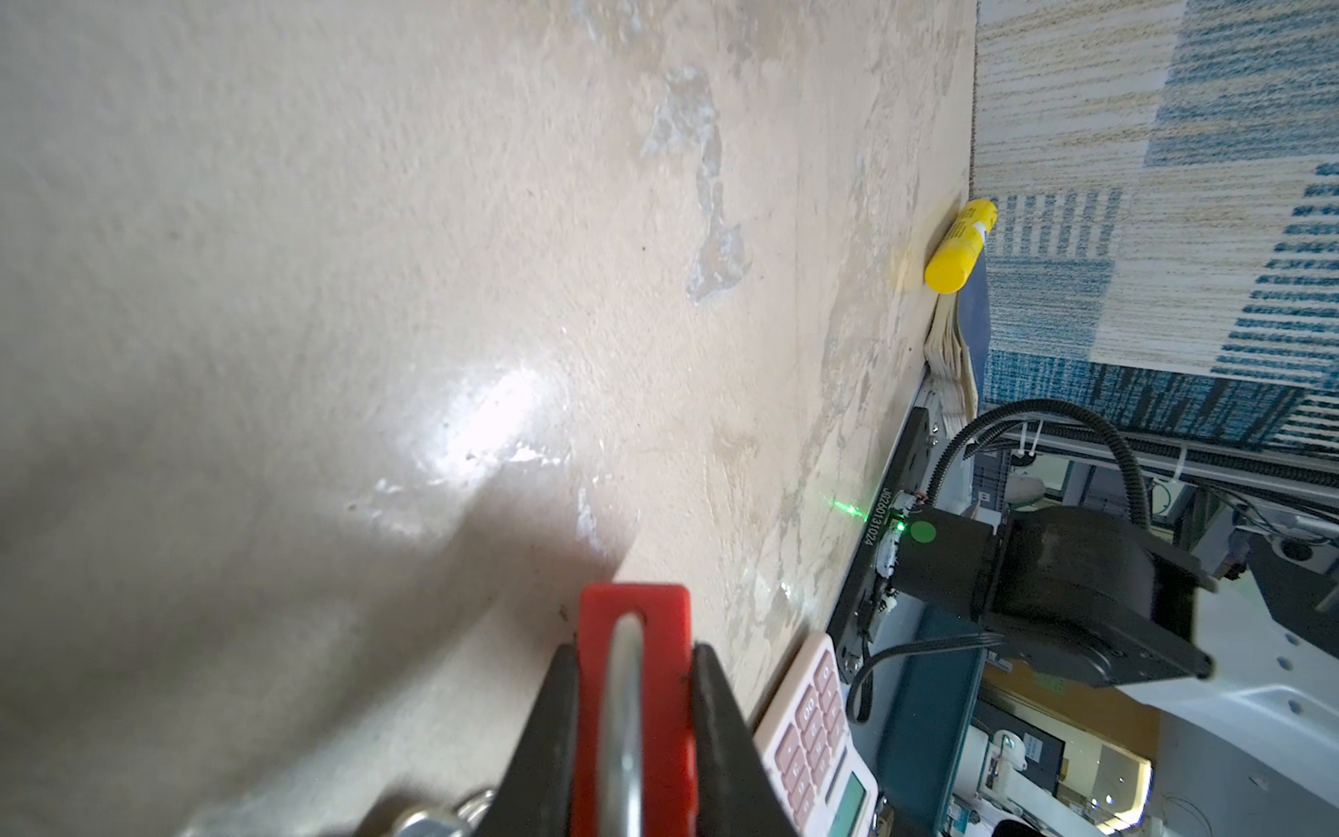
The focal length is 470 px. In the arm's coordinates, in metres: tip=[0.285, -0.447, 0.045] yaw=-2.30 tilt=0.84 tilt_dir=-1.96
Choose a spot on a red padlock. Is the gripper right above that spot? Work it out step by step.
Red padlock: pixel (667, 653)
Where the gripper would land: (548, 608)
Gap right in the picture ≈ -0.002 m
Gap up in the picture ≈ 0.011 m (measured in the arm's xy plane; from this camera angle, the point appears below the landing spot)
Picture right, in the arm's axes = (cos(yaw), sin(yaw)) = (cos(-2.30), sin(-2.30)) = (-0.666, -0.746)
Picture up, in the arm's axes = (-sin(yaw), cos(yaw)) = (0.746, -0.666)
Move = gap right · picture right + gap up · picture up = -0.002 · (-0.666, -0.746) + 0.011 · (0.746, -0.666) = (0.010, -0.006) m
Goal = tip + move = (0.285, -0.447) + (0.010, -0.006) = (0.295, -0.453) m
Length of the move = √(0.010² + (-0.006)²) = 0.012 m
Lined up (within 0.02 m)? 0.012 < 0.02, so yes
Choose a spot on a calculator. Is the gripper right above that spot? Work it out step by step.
Calculator: pixel (806, 731)
Where the gripper would land: (548, 608)
Gap right in the picture ≈ 0.151 m
Gap up in the picture ≈ -0.139 m
Picture right, in the arm's axes = (cos(yaw), sin(yaw)) = (cos(-2.30), sin(-2.30)) = (-0.666, -0.746)
Picture up, in the arm's axes = (-sin(yaw), cos(yaw)) = (0.746, -0.666)
Move = gap right · picture right + gap up · picture up = 0.151 · (-0.666, -0.746) + (-0.139) · (0.746, -0.666) = (-0.204, -0.020) m
Goal = tip + move = (0.285, -0.447) + (-0.204, -0.020) = (0.081, -0.467) m
Length of the move = √((-0.204)² + (-0.020)²) = 0.205 m
Lined up (within 0.02 m)? 0.205 ≥ 0.02, so no
